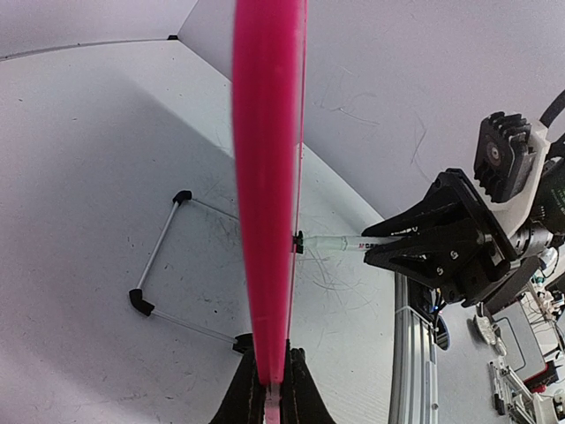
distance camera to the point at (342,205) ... 59cm.
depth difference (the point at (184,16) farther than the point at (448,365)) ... 17cm.
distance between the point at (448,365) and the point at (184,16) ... 98cm.
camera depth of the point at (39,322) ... 16cm.
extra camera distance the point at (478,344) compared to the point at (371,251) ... 43cm.
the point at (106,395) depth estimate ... 16cm.
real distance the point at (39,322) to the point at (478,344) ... 89cm.
